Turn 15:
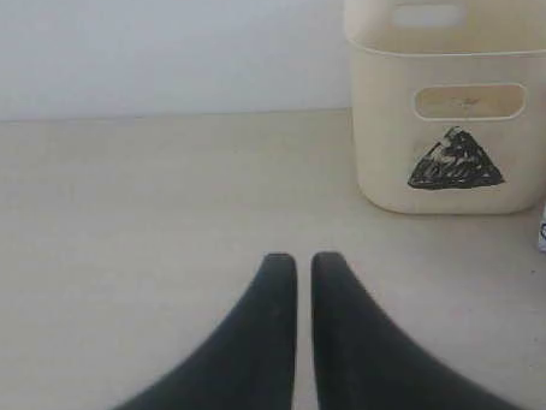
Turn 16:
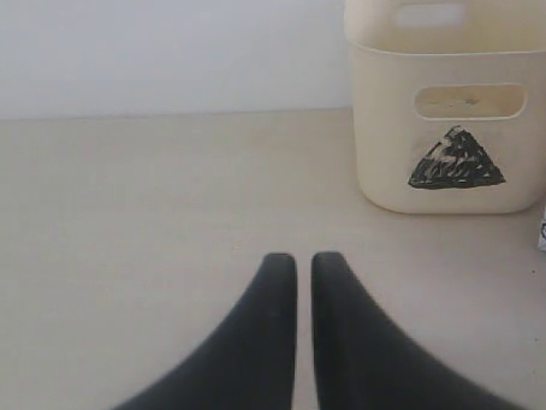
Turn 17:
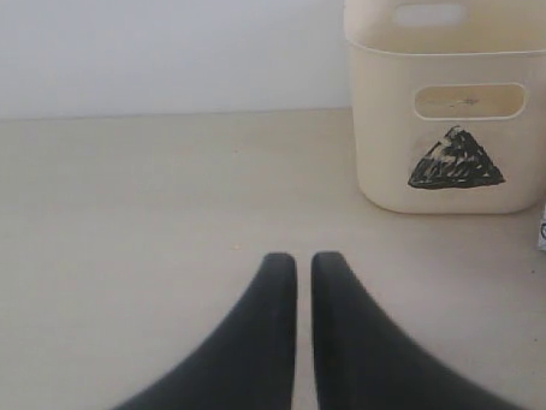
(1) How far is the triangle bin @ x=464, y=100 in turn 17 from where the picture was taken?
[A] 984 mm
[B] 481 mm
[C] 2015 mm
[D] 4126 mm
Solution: [B] 481 mm
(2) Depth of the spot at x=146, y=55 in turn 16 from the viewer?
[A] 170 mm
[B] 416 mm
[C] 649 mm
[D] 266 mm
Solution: [C] 649 mm
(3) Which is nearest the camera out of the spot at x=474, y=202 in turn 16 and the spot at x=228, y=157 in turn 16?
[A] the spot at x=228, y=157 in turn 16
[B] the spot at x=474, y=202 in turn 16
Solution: [B] the spot at x=474, y=202 in turn 16
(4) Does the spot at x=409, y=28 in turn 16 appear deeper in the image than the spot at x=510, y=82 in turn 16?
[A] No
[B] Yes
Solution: [B] Yes
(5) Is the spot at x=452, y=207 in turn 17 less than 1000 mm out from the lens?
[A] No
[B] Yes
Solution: [B] Yes
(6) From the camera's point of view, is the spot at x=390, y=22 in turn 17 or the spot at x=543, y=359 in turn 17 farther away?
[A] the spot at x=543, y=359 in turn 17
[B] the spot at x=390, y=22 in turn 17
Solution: [B] the spot at x=390, y=22 in turn 17
